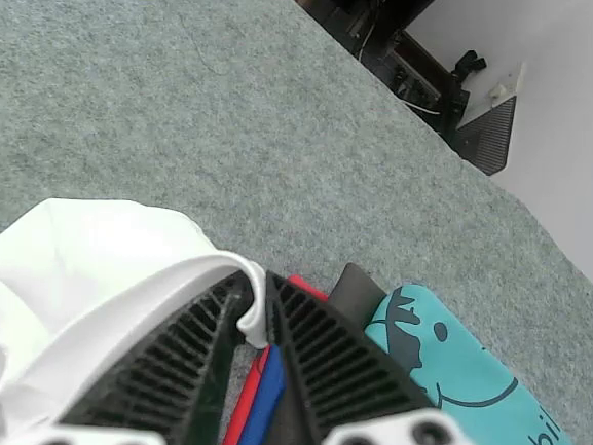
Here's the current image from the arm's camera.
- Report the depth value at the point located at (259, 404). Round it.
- 22 cm
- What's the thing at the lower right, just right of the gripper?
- teal item with dark drawings on it
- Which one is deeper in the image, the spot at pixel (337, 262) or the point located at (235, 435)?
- The spot at pixel (337, 262)
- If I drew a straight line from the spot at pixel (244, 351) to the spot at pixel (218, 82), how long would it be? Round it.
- 17 cm
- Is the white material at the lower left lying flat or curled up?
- curled up
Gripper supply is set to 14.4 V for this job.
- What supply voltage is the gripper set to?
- 14.4 V
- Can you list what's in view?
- A black ribbed gripper, white sheet-like material, red, blue and dark grey items, a teal item with dark drawings, a grey speckled surface, and some black equipment with a cable in the background.
